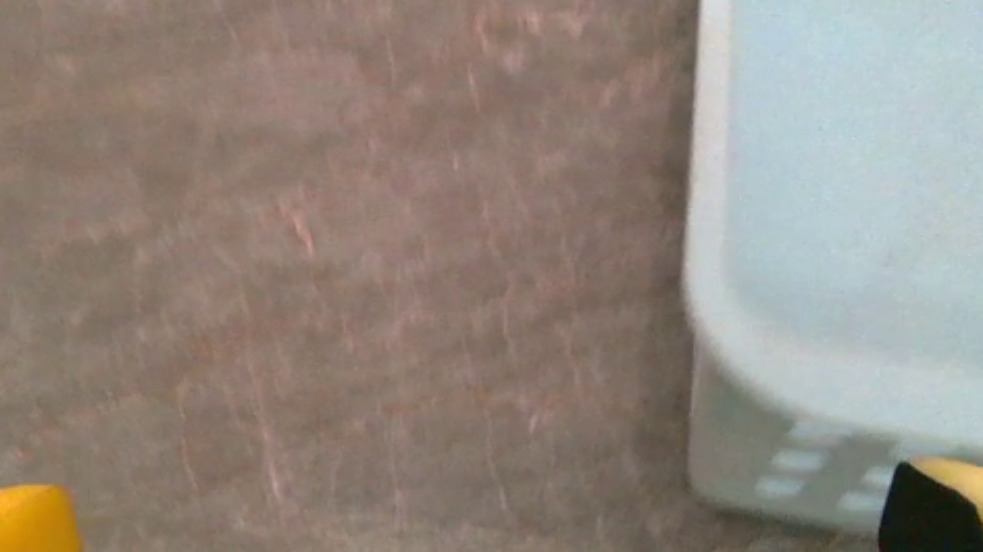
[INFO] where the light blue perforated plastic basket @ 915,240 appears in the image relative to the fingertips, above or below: above
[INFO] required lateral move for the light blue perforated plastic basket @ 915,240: right
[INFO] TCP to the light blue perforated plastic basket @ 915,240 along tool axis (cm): 10.8
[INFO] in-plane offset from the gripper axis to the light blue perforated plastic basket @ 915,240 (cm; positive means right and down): 10.7, 2.3
